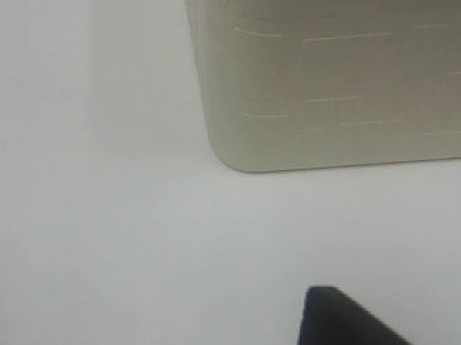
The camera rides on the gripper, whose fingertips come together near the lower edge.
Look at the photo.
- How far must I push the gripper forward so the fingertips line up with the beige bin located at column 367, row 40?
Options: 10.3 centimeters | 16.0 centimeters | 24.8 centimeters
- 24.8 centimeters
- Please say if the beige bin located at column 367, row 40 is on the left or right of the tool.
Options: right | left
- right
